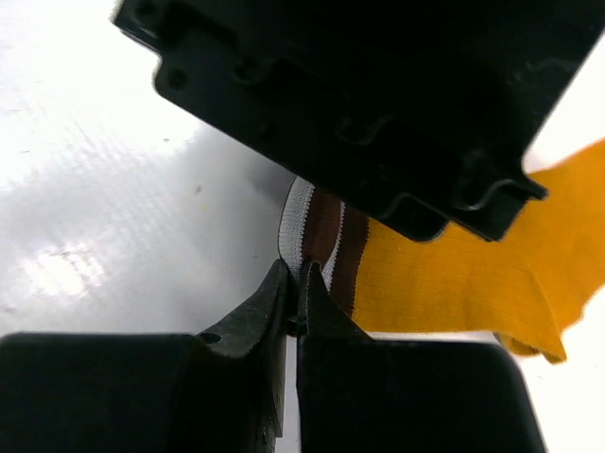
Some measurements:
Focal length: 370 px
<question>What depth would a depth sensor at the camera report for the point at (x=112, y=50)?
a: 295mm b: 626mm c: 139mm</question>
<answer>c</answer>
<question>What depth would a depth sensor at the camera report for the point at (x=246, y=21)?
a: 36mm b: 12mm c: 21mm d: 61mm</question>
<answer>d</answer>
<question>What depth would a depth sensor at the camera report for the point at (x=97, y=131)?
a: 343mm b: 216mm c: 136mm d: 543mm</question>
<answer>c</answer>
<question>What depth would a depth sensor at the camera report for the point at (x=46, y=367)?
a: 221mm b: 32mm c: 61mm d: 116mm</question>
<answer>b</answer>
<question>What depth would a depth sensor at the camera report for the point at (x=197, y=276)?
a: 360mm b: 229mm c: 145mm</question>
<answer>c</answer>
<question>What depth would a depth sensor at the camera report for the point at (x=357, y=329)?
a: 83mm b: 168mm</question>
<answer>a</answer>
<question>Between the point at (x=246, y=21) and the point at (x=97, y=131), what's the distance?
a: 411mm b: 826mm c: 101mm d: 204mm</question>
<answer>c</answer>
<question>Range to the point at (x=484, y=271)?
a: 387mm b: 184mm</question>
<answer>b</answer>
